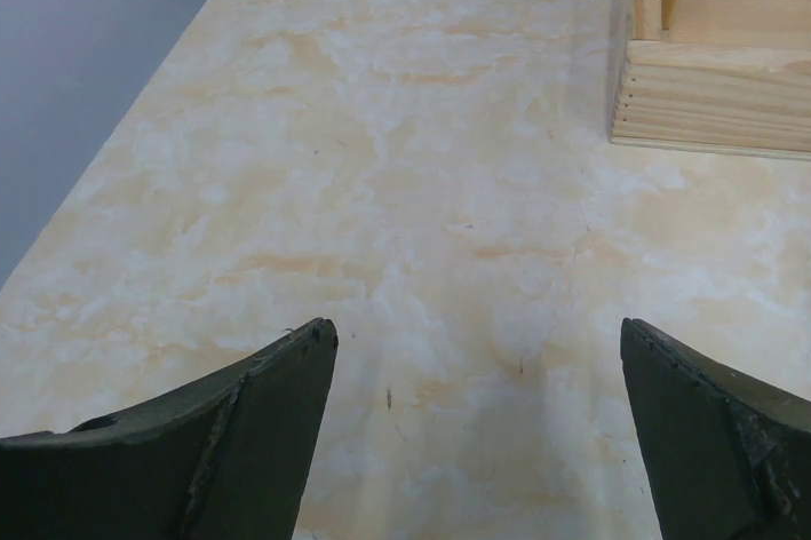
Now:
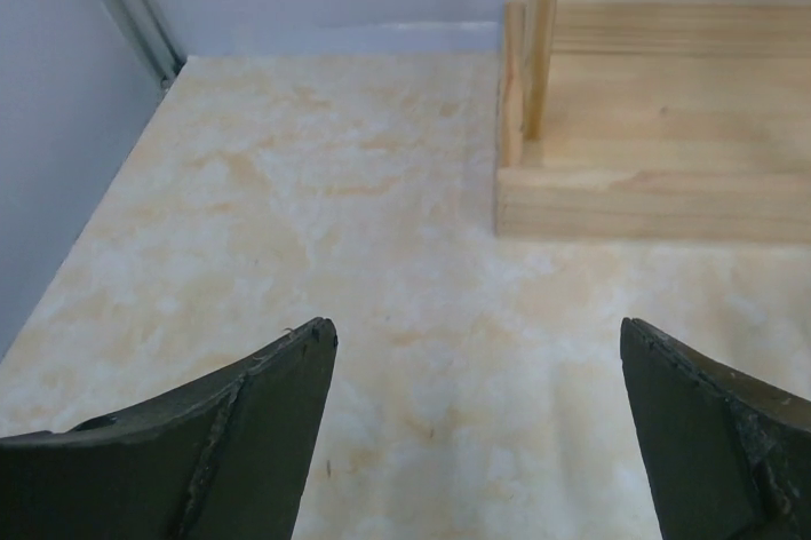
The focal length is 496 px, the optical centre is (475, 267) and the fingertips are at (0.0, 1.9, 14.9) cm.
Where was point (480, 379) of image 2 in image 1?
[586, 309]
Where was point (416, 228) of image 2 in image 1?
[509, 124]
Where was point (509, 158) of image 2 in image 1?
[643, 30]
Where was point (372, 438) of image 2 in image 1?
[445, 369]
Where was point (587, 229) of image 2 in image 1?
[732, 135]
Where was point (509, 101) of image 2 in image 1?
out of view
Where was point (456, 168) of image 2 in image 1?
[561, 59]
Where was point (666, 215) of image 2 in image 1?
out of view
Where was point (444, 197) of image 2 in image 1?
[544, 91]
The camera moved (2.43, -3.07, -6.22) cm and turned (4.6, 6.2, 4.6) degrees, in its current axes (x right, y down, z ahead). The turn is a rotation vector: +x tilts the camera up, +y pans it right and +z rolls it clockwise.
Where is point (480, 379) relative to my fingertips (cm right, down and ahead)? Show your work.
In image 1: (586, 309)
Lens distortion: small
Without the rotation = (586, 309) rotated by (-4.6, -6.2, -4.6) degrees = (536, 341)
Parallax in x = 536 - 480 = 56 px
Pixels from centre = 536 - 475 = 61 px
Depth = (focal length * move right - pixels from centre * move ahead) / parallax = (496 * 2.43 - 61 * (-6.22)) / 56 = (1205.28 - (-379.42)) / 56 = 1584.7 / 56 = 28.3 cm
Right of the camera = (x - centre x) * depth / focal length = (480 - 475) * 28.3 / 496 = 0.3 cm
Down from the camera = (y - centre y) * depth / focal length = (379 - 267) * 28.3 / 496 = 6.4 cm
Offset = (right, down, depth) - fingertips = (0.3, 6.4, 28.3) - (0.0, 1.9, 14.9) = (0.3, 4.5, 13.4) cm
If I closed now, would that point be between the fingertips? no
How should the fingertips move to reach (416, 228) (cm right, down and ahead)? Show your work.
In image 1: (509, 124)
Lens distortion: small
Without the rotation = (509, 124) rotated by (-4.6, -6.2, -4.6) degrees = (445, 166)
Parallax in y = 166 - 228 = -62 px
Pixels from centre = 166 - 267 = -101 px
Depth = (focal length * move down - pixels from centre * move ahead) / parallax = (496 * (-3.07) - (-101) * (-6.22)) / (-62) = (-1522.72 - 628.22) / (-62) = -2150.94 / (-62) = 34.7 cm
Right of the camera = (x - centre x) * depth / focal length = (416 - 475) * 34.7 / 496 = -4.1 cm
Down from the camera = (y - centre y) * depth / focal length = (228 - 267) * 34.7 / 496 = -2.7 cm
Offset = (right, down, depth) - fingertips = (-4.1, -2.7, 34.7) - (0.0, 1.9, 14.9) = (-4.1, -4.6, 19.8) cm
If I closed now, would that point be between the fingertips? no
